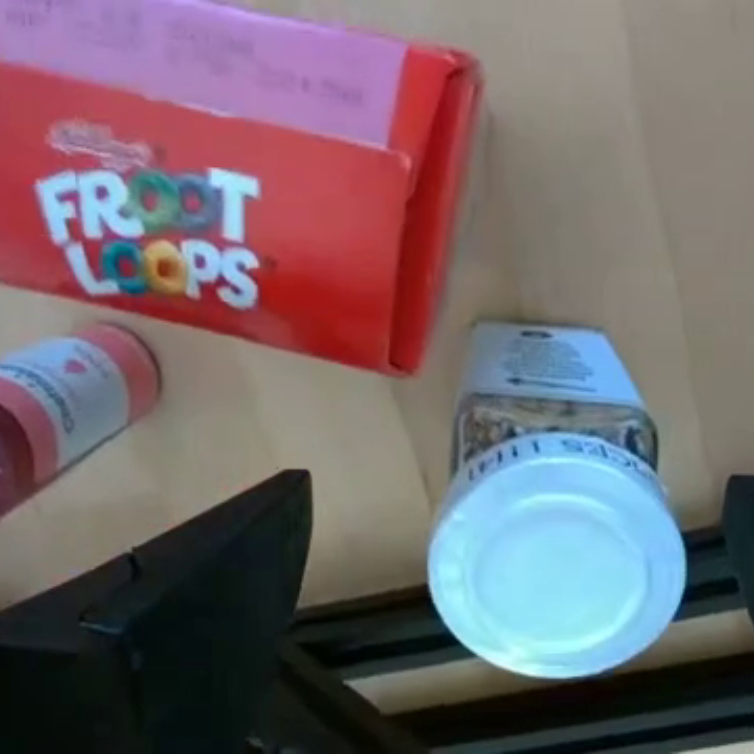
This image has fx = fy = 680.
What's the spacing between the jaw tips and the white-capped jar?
Roughly 0.009 m.

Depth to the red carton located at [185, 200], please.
I'd estimate 0.083 m.

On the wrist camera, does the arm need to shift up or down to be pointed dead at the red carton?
It's up.

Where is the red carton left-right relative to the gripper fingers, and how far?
Approximately 0.043 m to the left.

